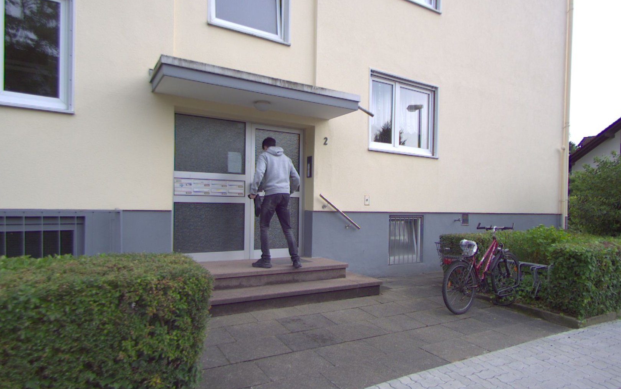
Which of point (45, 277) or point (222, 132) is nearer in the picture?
point (222, 132)

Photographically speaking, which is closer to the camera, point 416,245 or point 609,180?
point 416,245

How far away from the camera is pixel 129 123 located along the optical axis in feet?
15.3

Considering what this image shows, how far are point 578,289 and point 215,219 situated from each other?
4832 millimetres

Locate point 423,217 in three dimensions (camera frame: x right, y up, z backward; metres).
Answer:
(2.23, -0.44, -7.53)

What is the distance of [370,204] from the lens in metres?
6.76

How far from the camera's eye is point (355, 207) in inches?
259

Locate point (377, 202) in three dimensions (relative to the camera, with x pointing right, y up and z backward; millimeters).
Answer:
(1216, -146, -6855)

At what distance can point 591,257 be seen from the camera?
4655mm

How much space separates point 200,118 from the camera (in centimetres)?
593

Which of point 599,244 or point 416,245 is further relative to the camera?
point 416,245

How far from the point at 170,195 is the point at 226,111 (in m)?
1.37

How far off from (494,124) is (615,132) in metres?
35.5

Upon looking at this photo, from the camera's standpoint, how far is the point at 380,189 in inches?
271

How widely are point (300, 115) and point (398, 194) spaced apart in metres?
2.42

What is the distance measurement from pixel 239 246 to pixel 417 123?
4.60 metres

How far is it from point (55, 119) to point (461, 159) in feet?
23.7

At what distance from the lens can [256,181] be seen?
4867mm

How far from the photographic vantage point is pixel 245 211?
576 centimetres

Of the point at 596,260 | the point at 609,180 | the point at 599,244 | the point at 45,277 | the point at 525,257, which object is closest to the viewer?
the point at 596,260

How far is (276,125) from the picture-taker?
241 inches

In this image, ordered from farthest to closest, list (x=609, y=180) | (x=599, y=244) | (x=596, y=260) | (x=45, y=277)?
(x=609, y=180), (x=45, y=277), (x=599, y=244), (x=596, y=260)

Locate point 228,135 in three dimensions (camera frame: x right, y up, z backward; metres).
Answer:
(-1.24, 0.85, -5.69)
